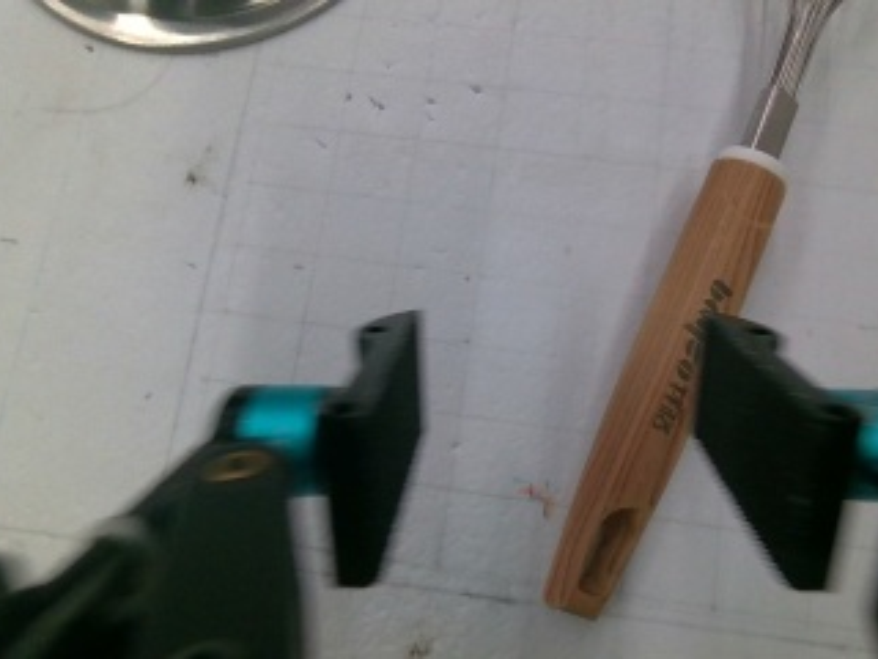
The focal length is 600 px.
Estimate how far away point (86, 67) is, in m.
0.185
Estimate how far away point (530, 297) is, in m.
0.168
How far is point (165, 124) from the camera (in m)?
0.181
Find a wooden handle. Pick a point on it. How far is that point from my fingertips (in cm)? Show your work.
Where the fingertips would meet: pixel (553, 369), depth ≈ 11.4 cm
Wooden handle: pixel (714, 262), depth ≈ 14.5 cm
Forward = object depth - fingertip depth = 14.5 - 11.4 = 3.1 cm
Right of the fingertips ≈ 4.2 cm
Down from the fingertips ≈ -2.4 cm
Straight-line distance = √(forward² + right² + down²) = √(3.1² + 4.2² + (-2.4)²) = 5.7 cm
